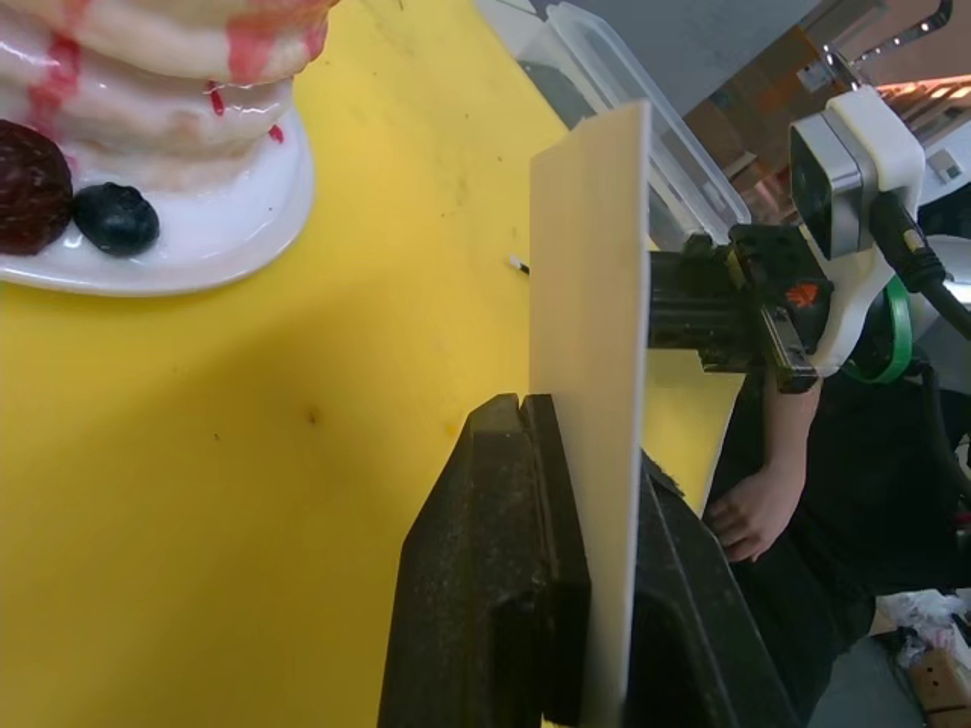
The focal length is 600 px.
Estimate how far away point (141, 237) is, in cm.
11.0
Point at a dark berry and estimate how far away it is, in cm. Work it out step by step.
Position in the image: (116, 219)
Endpoints: (93, 241), (140, 194)
Span in pixels = √((140 - 93)² + (241 - 194)²) = 66 px
Actual span ≈ 1.2 cm
Depth = focal length × actual span / span in pixels = 600 × 1.2 / 66 = 10.9 cm
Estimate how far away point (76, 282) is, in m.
0.10
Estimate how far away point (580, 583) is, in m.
0.06
